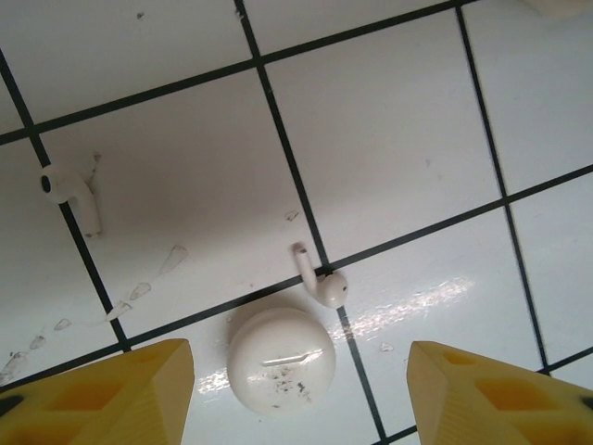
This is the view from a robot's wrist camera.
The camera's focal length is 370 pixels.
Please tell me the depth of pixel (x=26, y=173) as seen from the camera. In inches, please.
about 6.0 inches
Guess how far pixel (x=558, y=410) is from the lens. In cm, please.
about 6.0 centimetres
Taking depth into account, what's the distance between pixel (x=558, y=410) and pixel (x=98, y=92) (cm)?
about 17.9 centimetres
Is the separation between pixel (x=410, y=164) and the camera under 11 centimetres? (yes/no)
no
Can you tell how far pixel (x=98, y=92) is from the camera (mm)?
about 153 millimetres
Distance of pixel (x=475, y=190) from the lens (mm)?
about 185 millimetres
